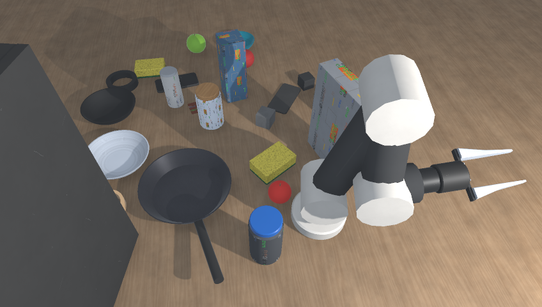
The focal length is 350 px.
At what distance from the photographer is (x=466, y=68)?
4.359 ft

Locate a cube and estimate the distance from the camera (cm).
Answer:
(306,80), 119.3 cm

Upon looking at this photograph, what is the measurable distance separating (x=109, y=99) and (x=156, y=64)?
20.8 cm

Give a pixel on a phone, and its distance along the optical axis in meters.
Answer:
(284,98), 1.183 meters

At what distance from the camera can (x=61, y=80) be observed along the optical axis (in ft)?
4.060

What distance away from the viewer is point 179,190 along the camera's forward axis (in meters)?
0.941

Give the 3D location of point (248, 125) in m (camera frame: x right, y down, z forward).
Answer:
(-0.072, -0.088, 1.110)

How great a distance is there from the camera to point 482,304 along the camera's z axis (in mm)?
769

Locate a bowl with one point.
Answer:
[108,105]

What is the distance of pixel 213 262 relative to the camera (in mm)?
748

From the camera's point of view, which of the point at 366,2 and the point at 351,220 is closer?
the point at 351,220

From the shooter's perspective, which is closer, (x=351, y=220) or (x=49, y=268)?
(x=49, y=268)

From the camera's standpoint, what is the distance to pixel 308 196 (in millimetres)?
772

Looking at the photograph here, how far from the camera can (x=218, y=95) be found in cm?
102.0

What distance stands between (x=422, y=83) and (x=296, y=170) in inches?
19.33

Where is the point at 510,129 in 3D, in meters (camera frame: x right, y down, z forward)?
(0.768, -0.077, 1.120)

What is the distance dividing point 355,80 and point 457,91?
2.077 feet

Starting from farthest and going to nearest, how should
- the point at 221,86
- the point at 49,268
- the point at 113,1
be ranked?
1. the point at 113,1
2. the point at 221,86
3. the point at 49,268

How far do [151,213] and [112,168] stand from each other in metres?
0.224

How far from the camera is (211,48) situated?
1.382 m
